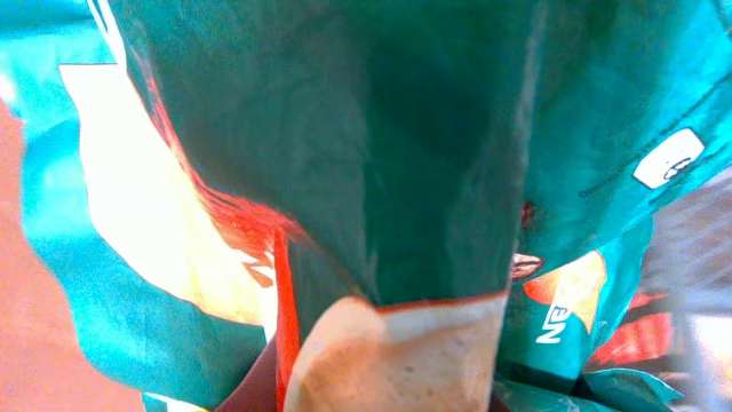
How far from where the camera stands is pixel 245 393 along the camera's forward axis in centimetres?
5.8

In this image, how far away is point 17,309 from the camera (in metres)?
0.463

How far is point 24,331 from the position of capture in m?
0.456

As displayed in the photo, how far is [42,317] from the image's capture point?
0.465 m

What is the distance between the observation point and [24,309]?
1.522 ft
